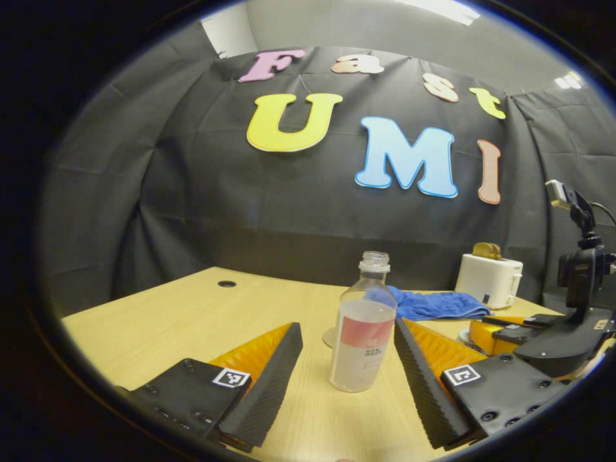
Question: Camera distance of the spot at (332, 153)?
Answer: 618 millimeters

Question: Less than 1000 millimeters between the lens and the spot at (305, 125)?
Answer: Yes

Question: Of the spot at (317, 163) and the spot at (203, 269), which sits deeper in the scene?
Answer: The spot at (203, 269)

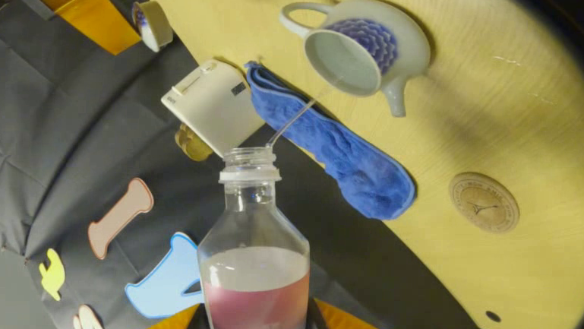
Question: Camera distance of the spot at (216, 287)?
Answer: 97 millimeters

Question: Less than 200 millimeters between the lens and the spot at (252, 305)?
Answer: Yes

Question: Of the spot at (445, 122) and the spot at (132, 188), which sits deeper in the scene?
Answer: The spot at (132, 188)

